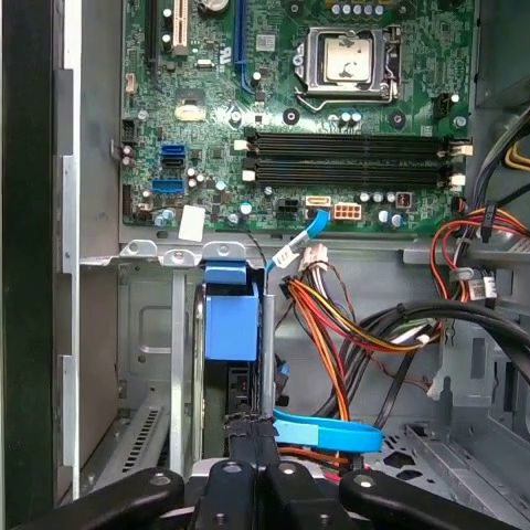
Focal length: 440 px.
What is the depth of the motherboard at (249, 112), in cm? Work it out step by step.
Real span ≈ 24.9 cm
Endpoints: (122, 110), (468, 118)
Apparent span = √((468 − 122)² + (118 − 110)²) = 346 px
Depth = focal length × real span / apparent span = 440 × 24.9 / 346 = 31.7 cm
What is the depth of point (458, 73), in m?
0.311
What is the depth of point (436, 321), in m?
0.289
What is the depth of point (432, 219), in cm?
31.6
